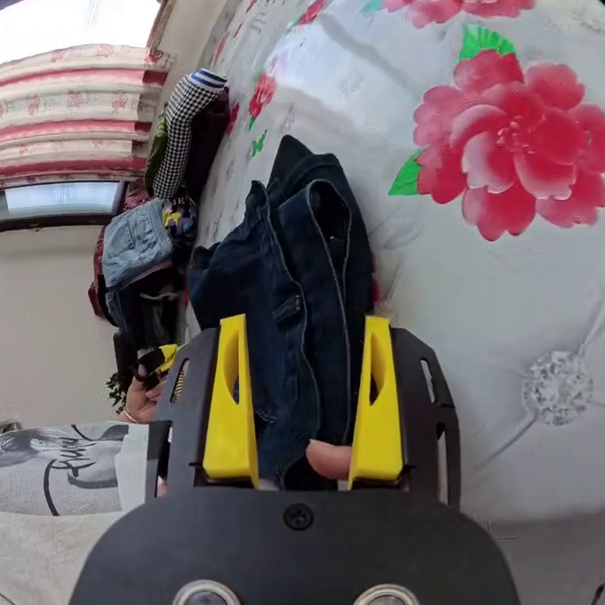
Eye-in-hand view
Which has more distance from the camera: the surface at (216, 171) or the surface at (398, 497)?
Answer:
the surface at (216, 171)
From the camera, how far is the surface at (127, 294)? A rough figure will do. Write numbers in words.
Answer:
one hundred eight centimetres
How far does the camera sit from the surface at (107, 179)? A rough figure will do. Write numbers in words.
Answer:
one hundred sixty-nine centimetres
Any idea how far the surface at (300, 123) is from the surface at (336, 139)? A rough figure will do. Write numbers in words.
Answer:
ten centimetres
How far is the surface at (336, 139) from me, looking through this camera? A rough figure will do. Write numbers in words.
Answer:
twenty-four centimetres
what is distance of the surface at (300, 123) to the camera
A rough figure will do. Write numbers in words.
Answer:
thirty centimetres
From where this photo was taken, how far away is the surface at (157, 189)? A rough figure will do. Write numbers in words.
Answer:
seventy-one centimetres
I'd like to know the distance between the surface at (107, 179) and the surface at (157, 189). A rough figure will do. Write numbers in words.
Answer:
one hundred seventy-seven centimetres
